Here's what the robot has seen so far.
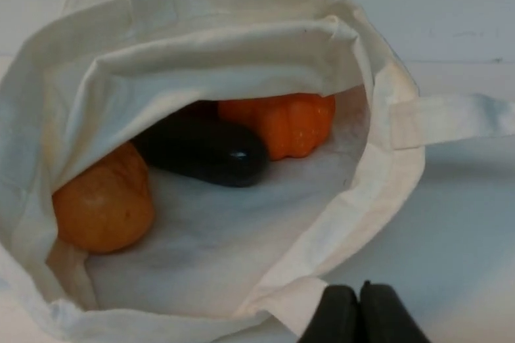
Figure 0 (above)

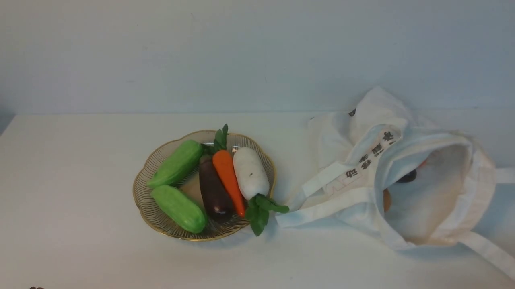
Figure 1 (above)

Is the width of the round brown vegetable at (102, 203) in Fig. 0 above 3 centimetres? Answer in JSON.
{"estimate": true}
